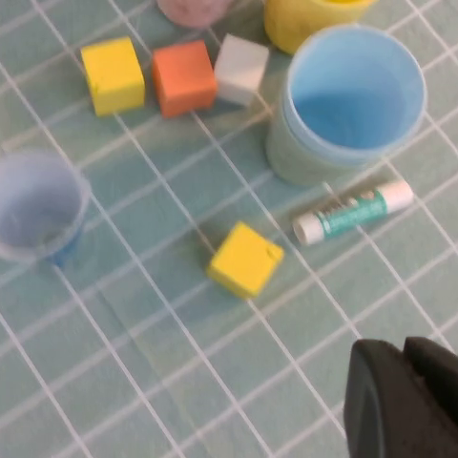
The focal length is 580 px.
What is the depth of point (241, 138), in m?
0.422
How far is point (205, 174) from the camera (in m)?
0.414
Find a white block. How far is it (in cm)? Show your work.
Location: (242, 68)
Opposite edges: (229, 103), (248, 41)
Apparent size = √((248 - 229)² + (103 - 41)²) = 65 px
Real size ≈ 4.4 cm
Distance from the camera = focal length · real size / apparent size = 580 · 4.4 / 65 = 39.3 cm
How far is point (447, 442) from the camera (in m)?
0.079
